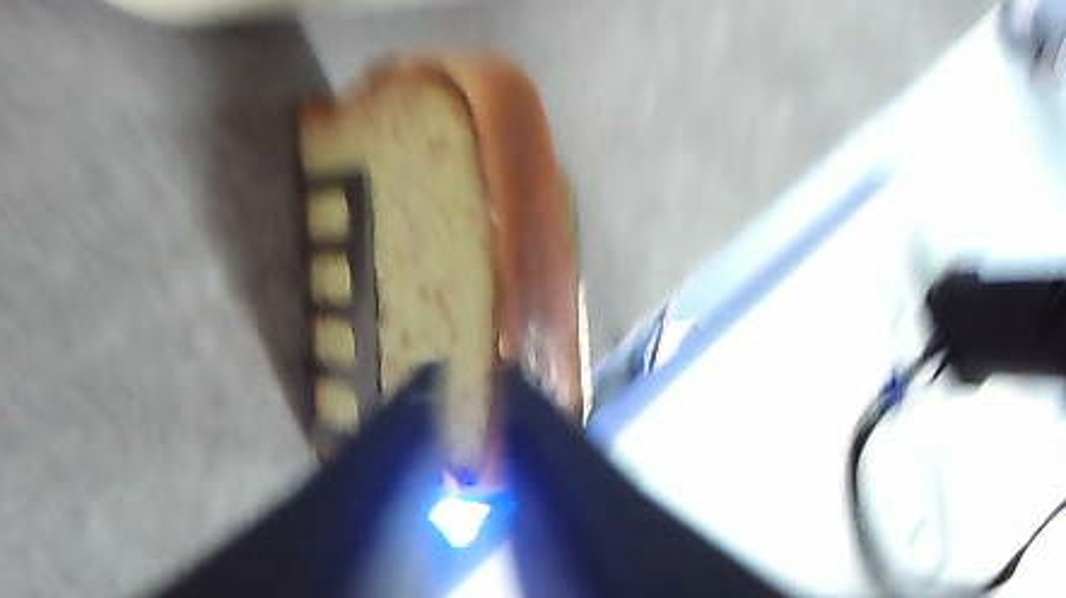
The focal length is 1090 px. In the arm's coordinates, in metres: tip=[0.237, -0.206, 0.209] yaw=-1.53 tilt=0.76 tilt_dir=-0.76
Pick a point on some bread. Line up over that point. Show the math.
Bread: at (430, 223)
Going straight down, the gripper lands at: (47, 365)
Offset right in the picture ~ 0.062 m
Offset up in the picture ~ 0.033 m
Picture right, in the arm's axes = (cos(yaw), sin(yaw)) = (cos(-1.53), sin(-1.53)) = (0.041, -0.999)
Picture up, in the arm's axes = (-sin(yaw), cos(yaw)) = (0.999, 0.041)
Move = offset right * picture right + offset up * picture up = 0.062 * (0.041, -0.999) + 0.033 * (0.999, 0.041) = (0.036, -0.061) m
Target = tip + move = (0.237, -0.206) + (0.036, -0.061) = (0.273, -0.267) m
Distance to move = sqrt(0.036**2 + (-0.061)**2) = 0.071 m
Lined up already (within 0.02 m)? 0.071 >= 0.02, so no
